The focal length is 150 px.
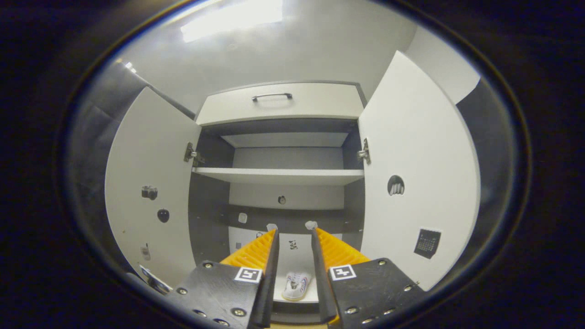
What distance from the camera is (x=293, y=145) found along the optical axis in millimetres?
612

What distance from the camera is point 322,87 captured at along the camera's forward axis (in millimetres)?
390

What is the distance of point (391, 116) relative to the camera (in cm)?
18.7

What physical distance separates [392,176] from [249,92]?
19.08 inches

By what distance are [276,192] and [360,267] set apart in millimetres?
566

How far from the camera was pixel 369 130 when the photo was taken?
0.924ft

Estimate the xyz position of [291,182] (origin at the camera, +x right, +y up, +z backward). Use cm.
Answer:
(-0.4, -5.6, -49.9)

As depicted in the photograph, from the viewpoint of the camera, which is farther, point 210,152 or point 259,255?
point 210,152

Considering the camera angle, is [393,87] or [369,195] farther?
[369,195]

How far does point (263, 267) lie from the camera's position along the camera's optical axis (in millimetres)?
74

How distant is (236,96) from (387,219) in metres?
0.561

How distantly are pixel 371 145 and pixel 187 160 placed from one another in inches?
18.99

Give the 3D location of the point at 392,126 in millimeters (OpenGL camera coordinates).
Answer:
(163, 77, -190)

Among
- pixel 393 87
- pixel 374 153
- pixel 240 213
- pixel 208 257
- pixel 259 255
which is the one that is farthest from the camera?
pixel 240 213

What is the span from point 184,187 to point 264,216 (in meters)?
0.359

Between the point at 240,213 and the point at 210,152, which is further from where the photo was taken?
the point at 240,213

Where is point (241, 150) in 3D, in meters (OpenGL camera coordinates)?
(-0.243, 0.092, -0.657)

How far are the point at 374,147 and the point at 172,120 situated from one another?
0.494m

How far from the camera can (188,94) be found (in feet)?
3.625

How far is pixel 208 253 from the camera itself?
0.394m

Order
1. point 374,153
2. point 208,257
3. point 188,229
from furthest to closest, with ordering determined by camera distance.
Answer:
point 208,257
point 188,229
point 374,153

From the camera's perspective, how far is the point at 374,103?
240 mm

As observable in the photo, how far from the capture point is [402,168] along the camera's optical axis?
0.170m
